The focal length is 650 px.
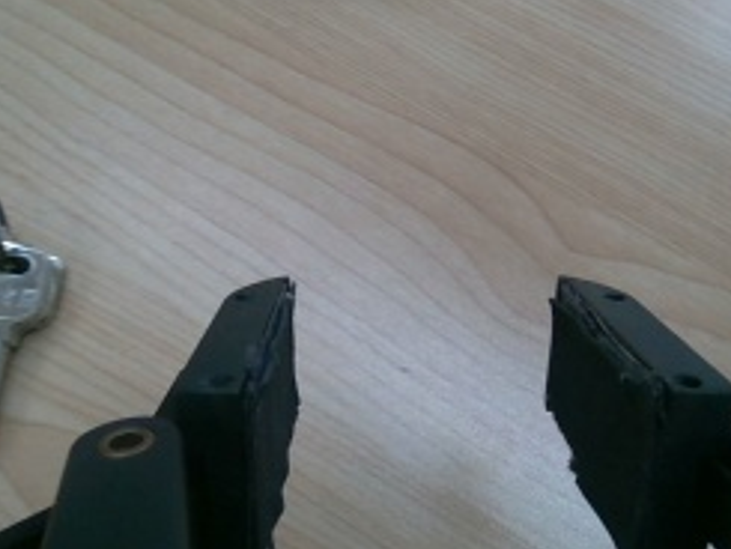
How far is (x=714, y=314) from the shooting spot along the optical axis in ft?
0.550

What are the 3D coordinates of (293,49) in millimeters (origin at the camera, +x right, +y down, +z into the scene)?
(-23, -71, 207)

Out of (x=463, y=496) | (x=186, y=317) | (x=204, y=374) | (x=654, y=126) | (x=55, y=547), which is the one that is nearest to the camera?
(x=55, y=547)

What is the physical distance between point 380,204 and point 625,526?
0.397 ft

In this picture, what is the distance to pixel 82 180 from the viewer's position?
0.189 metres

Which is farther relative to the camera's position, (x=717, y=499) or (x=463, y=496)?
(x=463, y=496)

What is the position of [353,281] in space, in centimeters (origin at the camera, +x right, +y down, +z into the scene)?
(-0.3, 0.2, 17.4)

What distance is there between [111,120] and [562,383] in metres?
0.159

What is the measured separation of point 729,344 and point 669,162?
0.182 feet

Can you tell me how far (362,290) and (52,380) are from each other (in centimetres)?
8.2

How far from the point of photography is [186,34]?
21.1 centimetres

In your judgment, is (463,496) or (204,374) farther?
(463,496)

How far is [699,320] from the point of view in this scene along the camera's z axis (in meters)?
0.167

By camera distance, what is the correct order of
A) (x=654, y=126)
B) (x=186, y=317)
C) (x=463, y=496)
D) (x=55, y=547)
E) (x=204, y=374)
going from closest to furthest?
(x=55, y=547)
(x=204, y=374)
(x=463, y=496)
(x=186, y=317)
(x=654, y=126)

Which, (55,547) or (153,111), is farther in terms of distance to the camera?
(153,111)

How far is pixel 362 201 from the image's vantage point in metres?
0.184

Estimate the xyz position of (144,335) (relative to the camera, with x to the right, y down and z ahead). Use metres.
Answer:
(-0.057, 0.016, 0.168)

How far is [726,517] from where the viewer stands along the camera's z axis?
0.224 feet

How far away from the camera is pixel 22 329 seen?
0.164 metres

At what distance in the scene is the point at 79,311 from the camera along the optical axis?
17.2 cm

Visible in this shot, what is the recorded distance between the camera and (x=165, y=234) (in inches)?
7.12

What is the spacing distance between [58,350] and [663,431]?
14.8 cm
